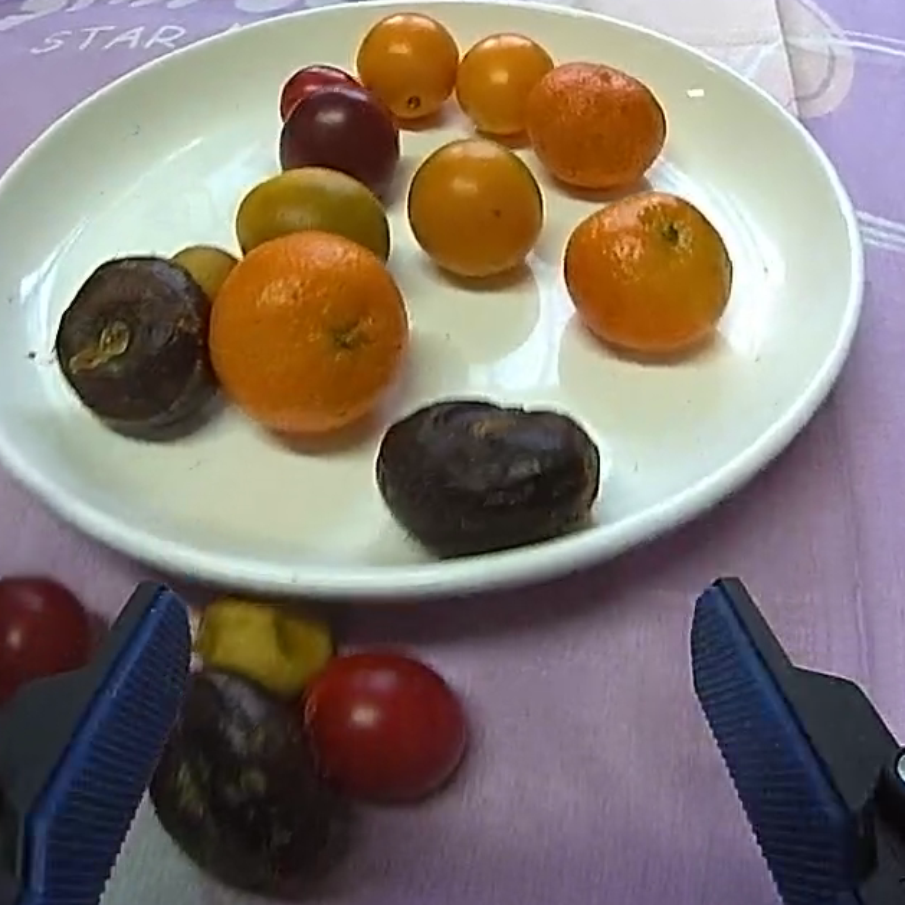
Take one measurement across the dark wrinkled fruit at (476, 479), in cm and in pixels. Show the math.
Physical size ~ 4.5 cm
Endpoints: (376, 479), (599, 479)
Apparent size = 599 - 376 = 223 px
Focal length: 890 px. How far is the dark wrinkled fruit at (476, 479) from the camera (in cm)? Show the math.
Depth = focal length * physical size / apparent size = 890 * 4.5 / 223 = 18.0 cm
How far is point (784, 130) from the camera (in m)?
0.257
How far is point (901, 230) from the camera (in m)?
0.259
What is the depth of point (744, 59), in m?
0.331
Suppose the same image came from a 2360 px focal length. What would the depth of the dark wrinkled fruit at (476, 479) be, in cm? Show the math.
Depth = focal length * physical size / apparent size = 2360 * 4.5 / 223 = 47.6 cm
